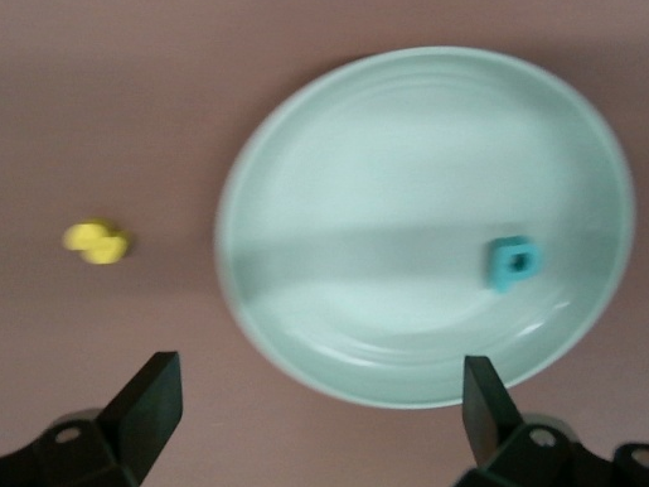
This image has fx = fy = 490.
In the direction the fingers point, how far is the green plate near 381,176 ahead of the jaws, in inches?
3.5

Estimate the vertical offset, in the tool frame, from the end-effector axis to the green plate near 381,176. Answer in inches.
2.2 up

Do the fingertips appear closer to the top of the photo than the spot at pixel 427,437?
yes

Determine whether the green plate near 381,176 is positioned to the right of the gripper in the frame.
yes

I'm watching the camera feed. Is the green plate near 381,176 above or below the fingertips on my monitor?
above

